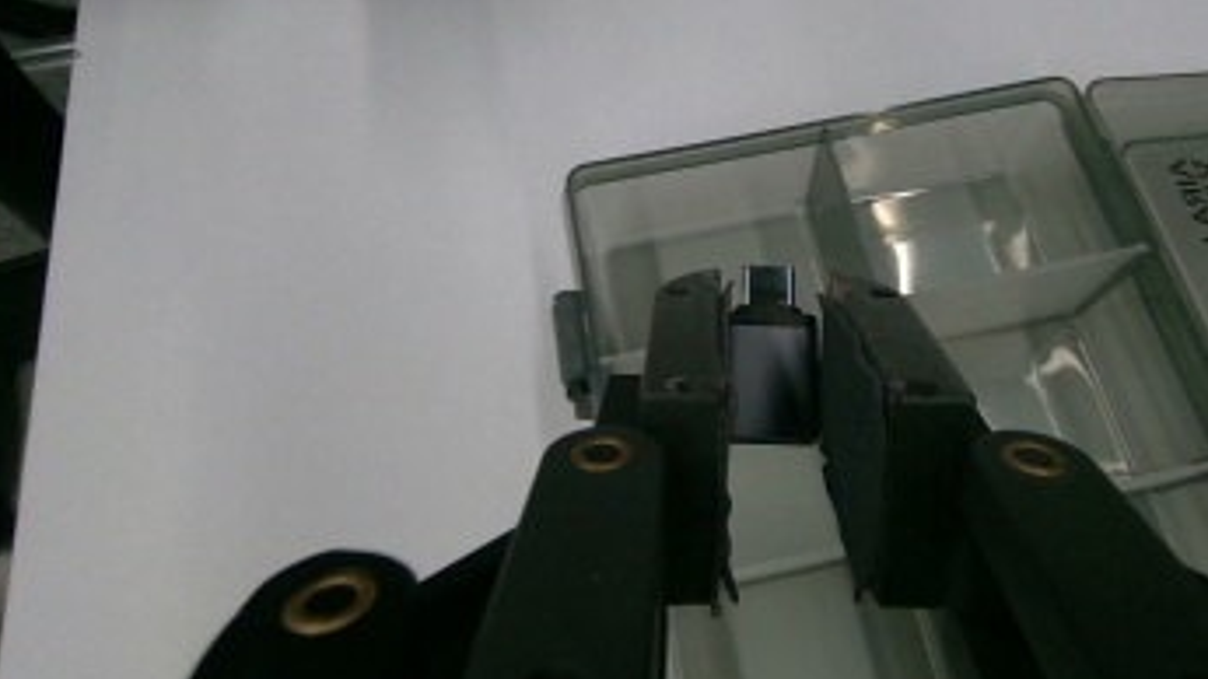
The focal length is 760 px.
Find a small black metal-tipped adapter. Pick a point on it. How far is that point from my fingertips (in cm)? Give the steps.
Where the fingertips would meet: at (755, 320), depth ≈ 11.2 cm
Small black metal-tipped adapter: at (768, 365), depth ≈ 8.9 cm
Forward = object depth - fingertip depth = 8.9 - 11.2 = -2.3 cm
Right of the fingertips ≈ 0.0 cm
Down from the fingertips ≈ 0.4 cm
Distance = √(forward² + right² + down²) = √((-2.3)² + 0.0² + 0.4²) = 2.3 cm
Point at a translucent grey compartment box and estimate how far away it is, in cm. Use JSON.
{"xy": [1010, 208], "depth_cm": 22.2}
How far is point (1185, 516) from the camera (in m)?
0.185
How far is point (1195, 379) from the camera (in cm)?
16.9
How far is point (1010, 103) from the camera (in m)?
0.192
